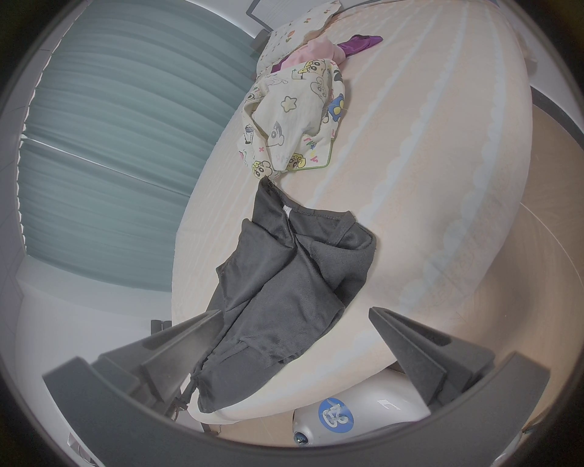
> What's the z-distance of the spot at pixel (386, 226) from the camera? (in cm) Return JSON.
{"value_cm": 13.0}
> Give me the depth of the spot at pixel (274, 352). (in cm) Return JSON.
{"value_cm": 15.4}
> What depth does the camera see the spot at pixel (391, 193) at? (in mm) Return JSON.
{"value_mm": 132}
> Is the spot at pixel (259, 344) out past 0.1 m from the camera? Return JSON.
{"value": true}
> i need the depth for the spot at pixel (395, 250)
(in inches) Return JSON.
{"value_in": 4.7}
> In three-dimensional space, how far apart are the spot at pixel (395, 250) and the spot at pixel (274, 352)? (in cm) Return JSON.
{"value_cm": 16.7}
